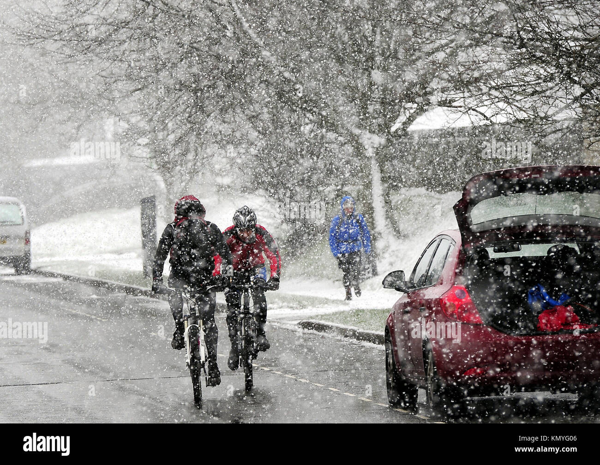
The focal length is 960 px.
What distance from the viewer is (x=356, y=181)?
23969 mm

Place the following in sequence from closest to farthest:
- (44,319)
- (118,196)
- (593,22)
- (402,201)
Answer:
1. (593,22)
2. (44,319)
3. (402,201)
4. (118,196)

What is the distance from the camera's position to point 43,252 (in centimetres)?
4706

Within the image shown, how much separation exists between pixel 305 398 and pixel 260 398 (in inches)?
17.4

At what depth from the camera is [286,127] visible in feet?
74.0

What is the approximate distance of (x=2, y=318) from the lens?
1788cm

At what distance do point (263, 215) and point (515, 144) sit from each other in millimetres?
12421

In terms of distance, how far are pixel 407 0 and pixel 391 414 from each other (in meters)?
11.7

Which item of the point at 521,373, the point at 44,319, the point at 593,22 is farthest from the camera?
the point at 44,319

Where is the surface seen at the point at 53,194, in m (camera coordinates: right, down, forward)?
(-14.40, -2.22, 55.88)

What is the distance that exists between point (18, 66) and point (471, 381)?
42.5 metres

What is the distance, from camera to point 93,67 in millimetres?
26219

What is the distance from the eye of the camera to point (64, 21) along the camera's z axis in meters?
21.3

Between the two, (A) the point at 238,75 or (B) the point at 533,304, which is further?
(A) the point at 238,75

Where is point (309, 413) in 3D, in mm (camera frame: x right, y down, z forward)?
(85, 1556, 8227)

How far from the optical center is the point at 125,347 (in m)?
13.8

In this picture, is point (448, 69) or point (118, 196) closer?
point (448, 69)

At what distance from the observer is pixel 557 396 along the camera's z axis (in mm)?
8805

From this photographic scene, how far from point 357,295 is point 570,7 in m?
8.08

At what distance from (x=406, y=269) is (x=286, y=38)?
5.74 meters

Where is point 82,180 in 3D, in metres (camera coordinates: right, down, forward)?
(-12.74, -3.07, 56.19)

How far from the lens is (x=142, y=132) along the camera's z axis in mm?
24328

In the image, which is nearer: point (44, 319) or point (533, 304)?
point (533, 304)
